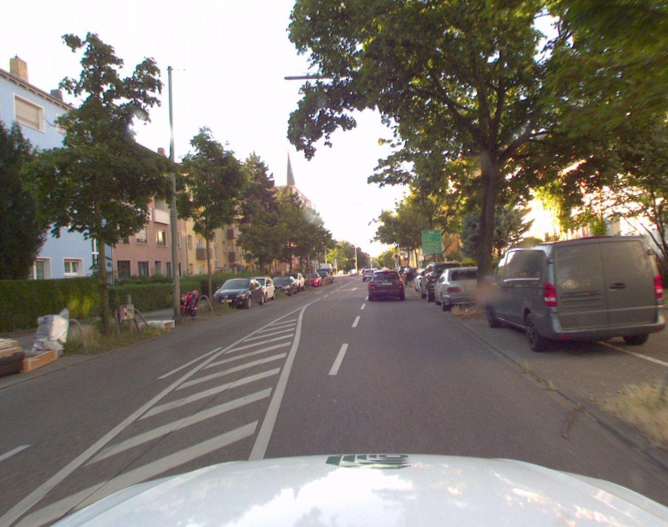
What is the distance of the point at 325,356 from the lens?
8782mm

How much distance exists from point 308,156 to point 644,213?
11425 millimetres

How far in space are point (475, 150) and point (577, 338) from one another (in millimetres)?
9687

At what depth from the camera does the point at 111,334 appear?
1389 centimetres

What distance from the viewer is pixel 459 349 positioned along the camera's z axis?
29.7 ft

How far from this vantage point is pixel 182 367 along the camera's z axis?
8833mm

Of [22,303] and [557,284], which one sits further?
[22,303]

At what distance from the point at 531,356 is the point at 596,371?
1.39 m

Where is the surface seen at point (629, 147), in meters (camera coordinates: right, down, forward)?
(6.53, -2.53, 10.70)

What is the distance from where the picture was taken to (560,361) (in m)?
7.40

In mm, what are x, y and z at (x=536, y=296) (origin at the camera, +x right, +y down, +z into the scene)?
(3309, 529, 7981)

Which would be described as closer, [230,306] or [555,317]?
[555,317]

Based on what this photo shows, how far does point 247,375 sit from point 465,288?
994 cm

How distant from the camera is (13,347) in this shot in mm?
9796

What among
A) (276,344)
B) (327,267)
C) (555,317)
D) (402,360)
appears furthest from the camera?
(327,267)

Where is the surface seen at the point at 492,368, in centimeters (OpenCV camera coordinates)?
(232, 152, 720)

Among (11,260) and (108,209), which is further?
(11,260)

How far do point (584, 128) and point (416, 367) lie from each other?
3965 millimetres

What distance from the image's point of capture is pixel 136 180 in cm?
1425

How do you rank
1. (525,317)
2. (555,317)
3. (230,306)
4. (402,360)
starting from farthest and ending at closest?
(230,306)
(525,317)
(402,360)
(555,317)

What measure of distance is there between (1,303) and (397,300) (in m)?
14.8

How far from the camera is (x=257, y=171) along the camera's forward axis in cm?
6053

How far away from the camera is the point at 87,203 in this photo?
13.4 meters
